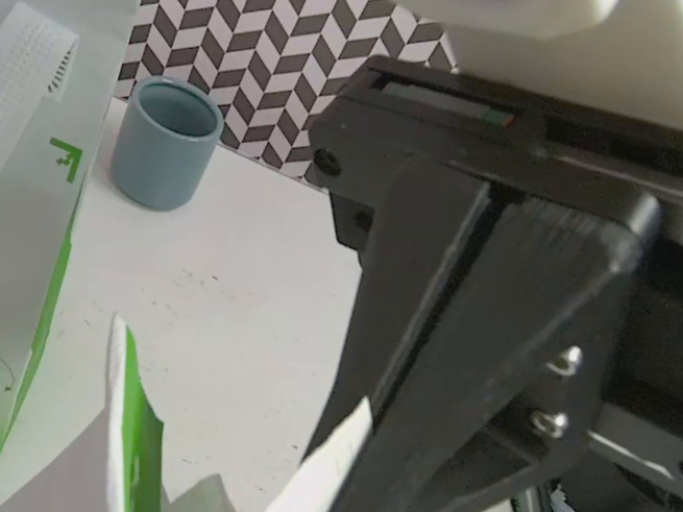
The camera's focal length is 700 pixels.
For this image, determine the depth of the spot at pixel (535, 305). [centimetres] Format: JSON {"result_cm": 13.1}
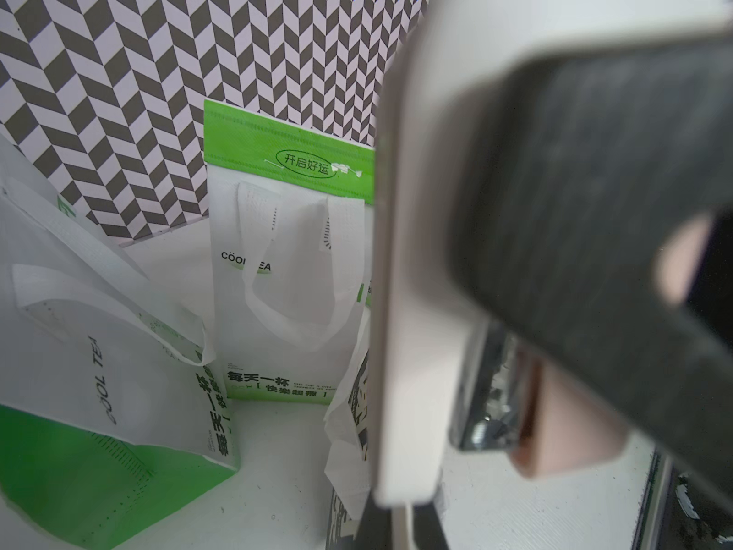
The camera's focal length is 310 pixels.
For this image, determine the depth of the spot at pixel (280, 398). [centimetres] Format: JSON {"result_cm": 34.4}
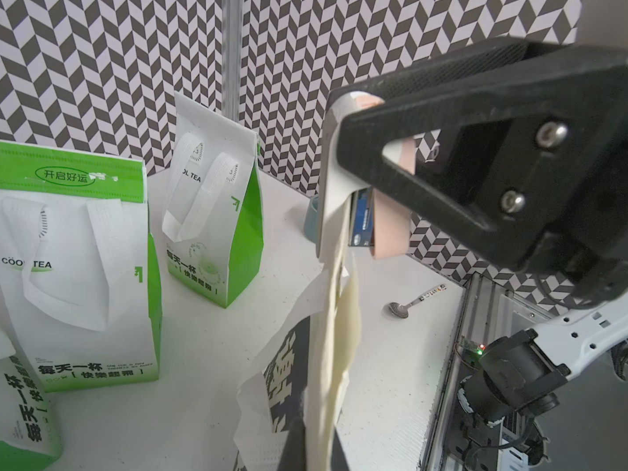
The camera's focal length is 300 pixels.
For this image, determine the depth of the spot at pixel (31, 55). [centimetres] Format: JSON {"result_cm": 41.0}
